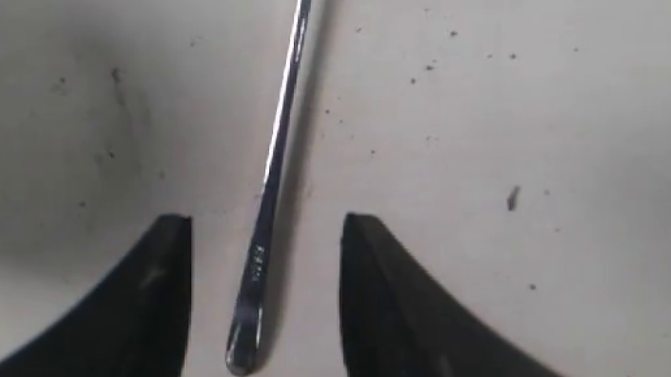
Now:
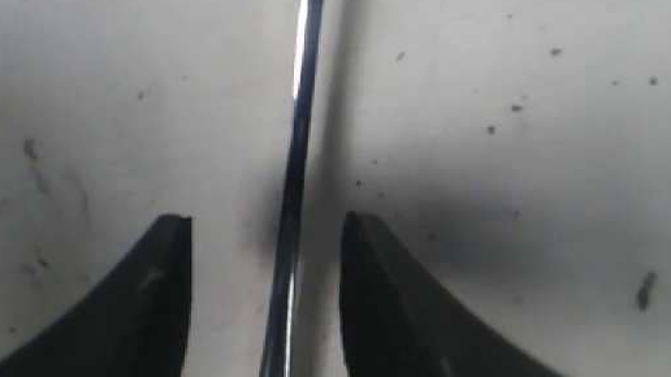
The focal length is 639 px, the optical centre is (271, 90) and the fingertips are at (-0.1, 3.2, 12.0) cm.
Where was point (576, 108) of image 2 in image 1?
[465, 70]
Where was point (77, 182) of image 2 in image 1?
[144, 99]
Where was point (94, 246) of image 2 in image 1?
[149, 145]
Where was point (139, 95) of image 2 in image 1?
[191, 44]
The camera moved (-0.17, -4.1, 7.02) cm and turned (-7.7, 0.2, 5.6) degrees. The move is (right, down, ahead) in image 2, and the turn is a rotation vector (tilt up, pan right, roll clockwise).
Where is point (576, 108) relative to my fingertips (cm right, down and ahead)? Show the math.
Match in image 1: (465, 70)
Lens distortion: small
With the camera's turn undone = (465, 70) rotated by (7.7, -0.2, -5.6) degrees = (458, -36)
Shift in y = -36 - 108 = -144 px
Pixels from centre = -36 - 90 = -126 px
Depth = (focal length * move down - pixels from centre * move ahead) / shift = (639 * (-4.1) - (-126) * 7.02) / (-144) = (-2619.9 - (-884.52)) / (-144) = -1735.38 / (-144) = 12.1 cm
Right of the camera = (x - centre x) * depth / focal length = (576 - 271) * 12.1 / 639 = 5.8 cm
Down from the camera = (y - centre y) * depth / focal length = (108 - 90) * 12.1 / 639 = 0.3 cm
From the fingertips = (right, down, depth) - fingertips = (5.8, 0.3, 12.1) - (-0.1, 3.2, 12.0) = (5.9, -2.9, 0.1) cm
Would the fingertips close on that exact spot? no
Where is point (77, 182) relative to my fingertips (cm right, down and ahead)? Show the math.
Match in image 1: (144, 99)
Lens distortion: small
With the camera's turn undone = (144, 99) rotated by (7.7, -0.2, -5.6) degrees = (138, 25)
Shift in y = 25 - 182 = -157 px
Pixels from centre = 25 - 90 = -65 px
Depth = (focal length * move down - pixels from centre * move ahead) / shift = (639 * (-4.1) - (-65) * 7.02) / (-157) = (-2619.9 - (-456.3)) / (-157) = -2163.6 / (-157) = 13.8 cm
Right of the camera = (x - centre x) * depth / focal length = (77 - 271) * 13.8 / 639 = -4.2 cm
Down from the camera = (y - centre y) * depth / focal length = (182 - 90) * 13.8 / 639 = 2.0 cm
From the fingertips = (right, down, depth) - fingertips = (-4.2, 2.0, 13.8) - (-0.1, 3.2, 12.0) = (-4.1, -1.2, 1.8) cm
Would the fingertips close on that exact spot? no
